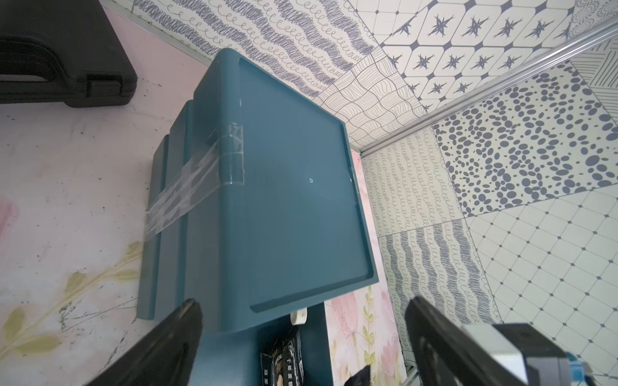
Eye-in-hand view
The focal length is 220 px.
The straight-line distance between the gripper tips and the black case seen at (59, 39) is 36.1 centimetres.
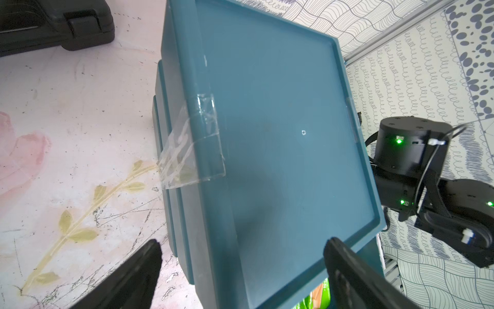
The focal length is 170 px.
The straight-line distance between the gripper tips and the black case seen at (38, 24) is 34.1 centimetres.
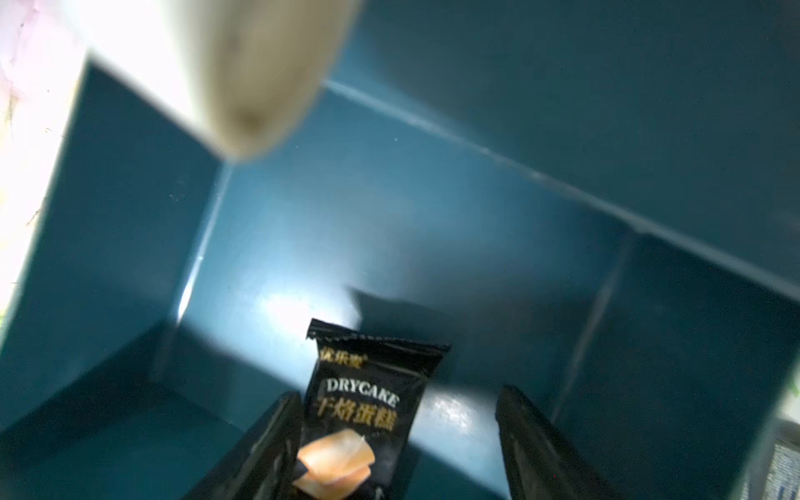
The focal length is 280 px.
The straight-line distance between the gripper tips and the packet is 1.5 centimetres.
